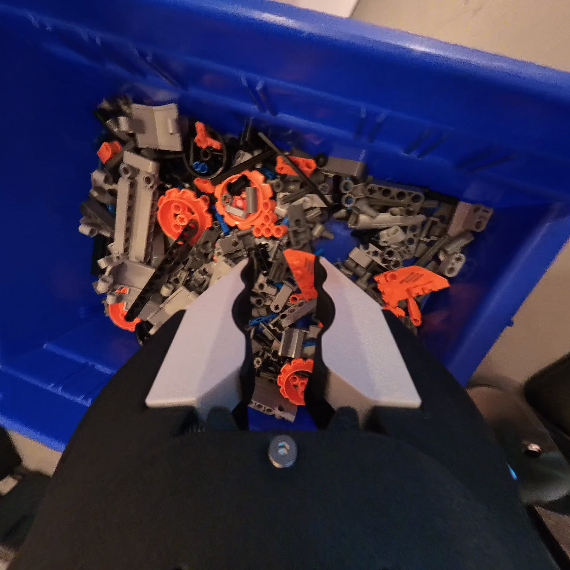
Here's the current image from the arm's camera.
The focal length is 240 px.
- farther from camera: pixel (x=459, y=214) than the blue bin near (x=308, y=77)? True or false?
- True.
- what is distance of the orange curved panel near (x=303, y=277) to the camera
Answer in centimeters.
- 16.1 centimeters.
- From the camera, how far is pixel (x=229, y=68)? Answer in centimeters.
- 8.7 centimeters.
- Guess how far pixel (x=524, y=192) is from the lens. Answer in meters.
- 0.108 meters.
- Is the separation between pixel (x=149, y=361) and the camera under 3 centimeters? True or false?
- False.
